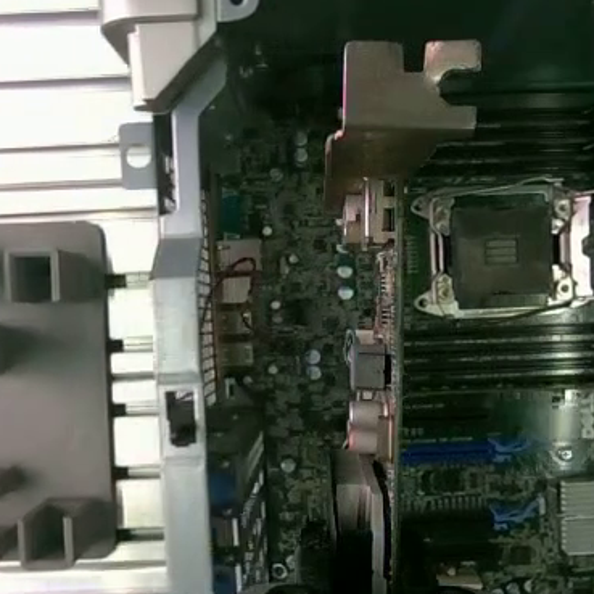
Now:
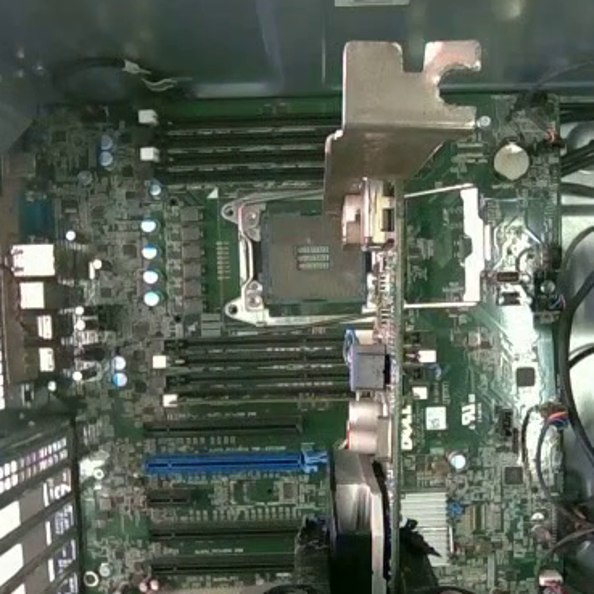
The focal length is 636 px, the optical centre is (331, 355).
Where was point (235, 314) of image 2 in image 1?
[425, 307]
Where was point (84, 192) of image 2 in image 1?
[275, 188]
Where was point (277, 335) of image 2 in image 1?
[466, 328]
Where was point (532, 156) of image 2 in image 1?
out of view
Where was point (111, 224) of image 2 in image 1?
[301, 219]
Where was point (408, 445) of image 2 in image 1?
[590, 434]
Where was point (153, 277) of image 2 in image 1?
[348, 271]
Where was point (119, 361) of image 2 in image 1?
[314, 354]
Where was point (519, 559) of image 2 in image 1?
out of view
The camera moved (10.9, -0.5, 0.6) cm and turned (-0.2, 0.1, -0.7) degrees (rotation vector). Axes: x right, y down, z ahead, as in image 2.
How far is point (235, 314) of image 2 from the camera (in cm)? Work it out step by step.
In image 1: (425, 307)
Lens distortion: small
With the camera's turn undone = (425, 307) rotated by (0.2, -0.1, 0.7) degrees = (424, 306)
Parallax in x = 424 - 235 = 189 px
Pixels from centre = 424 - 331 = 93 px
Depth = (focal length * move right - pixels from centre * move ahead) / parallax = (636 * 10.9 - 93 * 0.6) / 189 = (6932.4 - 55.8) / 189 = 6876.6 / 189 = 36.4 cm
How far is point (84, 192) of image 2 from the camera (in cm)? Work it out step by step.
In image 1: (275, 188)
Lens distortion: small
With the camera's turn undone = (275, 188) rotated by (0.2, -0.1, 0.7) degrees = (276, 185)
Parallax in x = 276 - 84 = 192 px
Pixels from centre = 276 - 331 = -55 px
Depth = (focal length * move right - pixels from centre * move ahead) / parallax = (636 * 10.9 - (-55) * 0.6) / 192 = (6932.4 - (-33)) / 192 = 6965.4 / 192 = 36.3 cm
